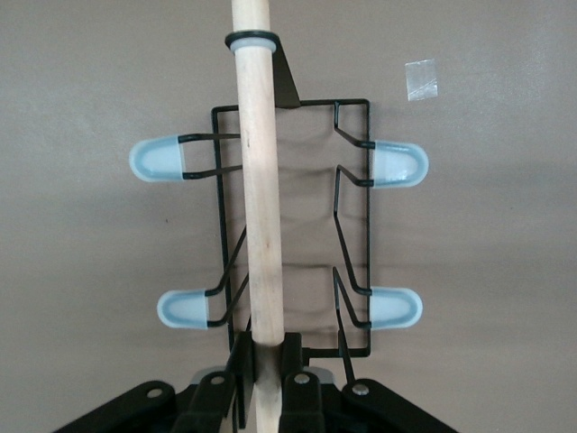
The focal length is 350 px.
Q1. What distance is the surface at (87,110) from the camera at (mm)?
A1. Somewhere near 309 mm.

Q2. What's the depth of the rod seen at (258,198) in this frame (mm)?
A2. That's 134 mm.

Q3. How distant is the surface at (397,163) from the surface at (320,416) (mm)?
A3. Best guess: 96 mm.

